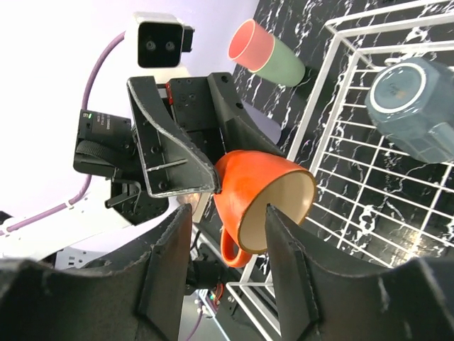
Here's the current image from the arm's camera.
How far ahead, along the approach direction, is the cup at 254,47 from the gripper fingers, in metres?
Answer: 0.405 metres.
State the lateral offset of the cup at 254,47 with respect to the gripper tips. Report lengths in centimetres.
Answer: Right 4.7 centimetres.
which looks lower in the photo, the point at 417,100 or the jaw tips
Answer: The jaw tips.
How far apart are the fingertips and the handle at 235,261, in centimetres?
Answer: 4.5 centimetres.
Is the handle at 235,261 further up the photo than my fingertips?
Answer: No.
